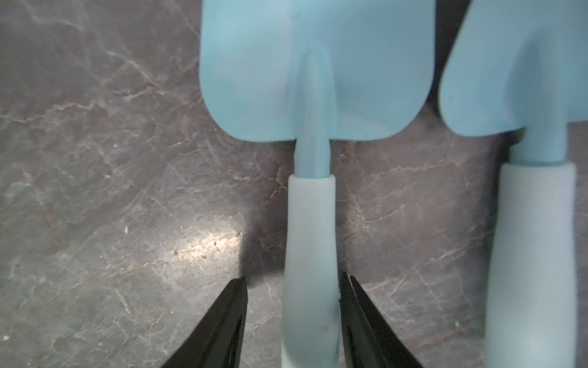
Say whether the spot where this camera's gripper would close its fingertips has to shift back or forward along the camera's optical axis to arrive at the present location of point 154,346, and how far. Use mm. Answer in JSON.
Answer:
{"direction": "forward", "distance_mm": 24}

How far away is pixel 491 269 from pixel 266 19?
0.13 meters

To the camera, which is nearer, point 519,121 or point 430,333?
point 519,121

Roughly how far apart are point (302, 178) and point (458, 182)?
0.223 feet

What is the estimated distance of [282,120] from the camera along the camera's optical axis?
7.4 centimetres

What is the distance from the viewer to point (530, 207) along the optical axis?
7.3cm

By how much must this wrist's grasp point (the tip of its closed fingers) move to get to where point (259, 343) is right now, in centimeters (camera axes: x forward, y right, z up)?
(2.1, -1.8, -3.6)

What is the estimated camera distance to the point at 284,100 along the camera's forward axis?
72 millimetres

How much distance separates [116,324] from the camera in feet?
0.38

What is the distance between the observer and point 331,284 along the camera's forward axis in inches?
3.01

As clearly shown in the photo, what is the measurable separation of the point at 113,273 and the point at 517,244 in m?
0.18

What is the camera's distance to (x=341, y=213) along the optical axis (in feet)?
0.30

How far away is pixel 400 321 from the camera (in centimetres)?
10.9

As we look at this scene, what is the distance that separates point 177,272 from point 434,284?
5.02 inches

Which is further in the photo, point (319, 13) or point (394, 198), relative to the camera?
point (394, 198)

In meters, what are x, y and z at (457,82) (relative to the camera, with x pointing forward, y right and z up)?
(0.068, 0.056, 0.030)

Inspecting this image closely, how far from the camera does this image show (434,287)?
102 mm

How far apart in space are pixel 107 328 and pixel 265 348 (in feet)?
0.29

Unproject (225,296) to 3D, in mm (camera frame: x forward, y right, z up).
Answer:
(80, -25, -43)

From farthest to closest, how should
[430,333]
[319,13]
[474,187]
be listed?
[430,333] > [474,187] > [319,13]

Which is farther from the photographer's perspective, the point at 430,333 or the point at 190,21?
the point at 430,333

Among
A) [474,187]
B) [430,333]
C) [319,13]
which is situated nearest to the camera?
[319,13]

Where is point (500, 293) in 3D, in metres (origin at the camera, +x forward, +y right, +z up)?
(0.082, 0.085, -0.043)

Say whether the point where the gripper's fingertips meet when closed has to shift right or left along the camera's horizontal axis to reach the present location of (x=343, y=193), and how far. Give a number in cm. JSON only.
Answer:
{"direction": "right", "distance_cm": 2.2}

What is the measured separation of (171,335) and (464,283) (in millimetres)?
156

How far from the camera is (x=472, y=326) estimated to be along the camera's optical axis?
10.9 centimetres

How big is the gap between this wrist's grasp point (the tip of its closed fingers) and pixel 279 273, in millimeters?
11
